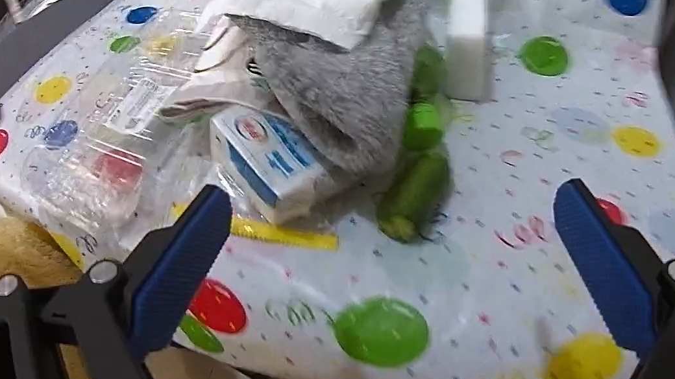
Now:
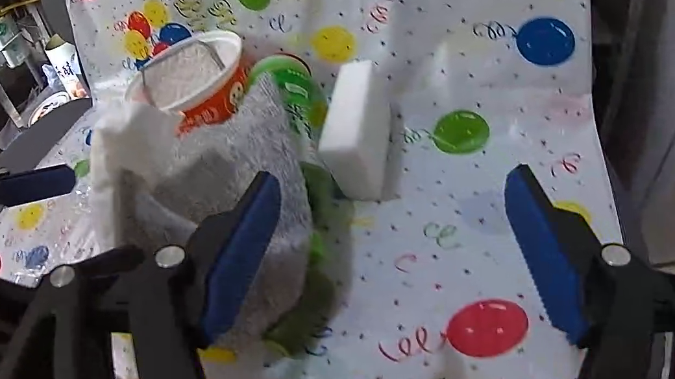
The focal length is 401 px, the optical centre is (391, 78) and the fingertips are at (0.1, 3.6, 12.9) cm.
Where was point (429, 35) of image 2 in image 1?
out of view
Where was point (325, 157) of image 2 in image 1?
[448, 43]
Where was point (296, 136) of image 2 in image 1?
[417, 21]
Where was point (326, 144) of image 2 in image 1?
[454, 29]
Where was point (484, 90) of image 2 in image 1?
[568, 24]
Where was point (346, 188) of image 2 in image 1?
[453, 82]
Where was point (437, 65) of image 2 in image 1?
out of view
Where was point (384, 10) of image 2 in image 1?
out of view
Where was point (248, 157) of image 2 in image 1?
[379, 29]
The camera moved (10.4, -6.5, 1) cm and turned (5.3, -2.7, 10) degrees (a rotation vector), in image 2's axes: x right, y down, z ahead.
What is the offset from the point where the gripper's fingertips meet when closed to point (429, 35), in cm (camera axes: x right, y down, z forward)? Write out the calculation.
Match in image 1: out of view, so can't triangulate
Depth ≈ 37.5 cm
Right of the camera = (x - centre x) × depth / focal length = (429 - 391) × 37.5 / 401 = 3.6 cm
Down from the camera = (y - centre y) × depth / focal length = (35 - 78) × 37.5 / 401 = -4.0 cm
From the fingertips = (right, down, depth) - fingertips = (3.6, -4.0, 37.5) - (0.1, 3.6, 12.9) = (3.5, -7.6, 24.6) cm
Would closing now pinch that exact spot? no
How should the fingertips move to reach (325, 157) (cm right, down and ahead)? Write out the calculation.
Match in image 1: (448, 43)
Lens distortion: small
Without the rotation = (448, 43) rotated by (-5.3, 2.7, -10) degrees = (463, 69)
Shift in x = 463 - 325 = 138 px
Pixels from centre = 463 - 391 = 72 px
Depth = (focal length × move right - pixels from centre × move ahead) / shift = (401 × 10.4 - 72 × 1) / 138 = (4170.4 - 72) / 138 = 4098.4 / 138 = 29.7 cm
Right of the camera ≈ -5.0 cm
Down from the camera ≈ 6.0 cm
From the fingertips = (right, down, depth) - fingertips = (-5.0, 6.0, 29.7) - (0.1, 3.6, 12.9) = (-5.1, 2.4, 16.8) cm
Would closing now pinch that exact spot? no
